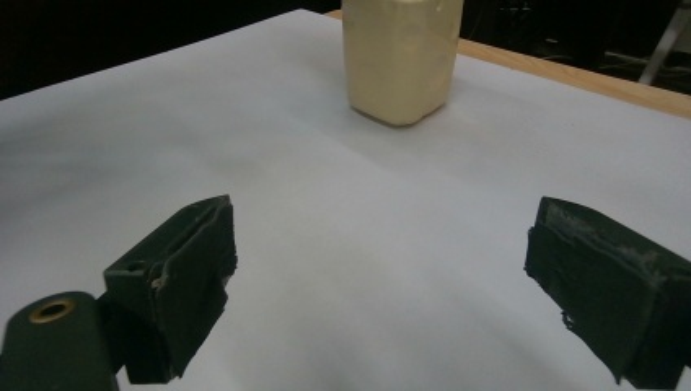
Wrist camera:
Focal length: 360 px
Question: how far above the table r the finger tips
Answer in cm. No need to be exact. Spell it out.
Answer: ten centimetres

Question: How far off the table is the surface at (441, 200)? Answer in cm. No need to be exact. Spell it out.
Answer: zero centimetres

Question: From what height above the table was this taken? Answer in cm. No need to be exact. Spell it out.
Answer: eighteen centimetres

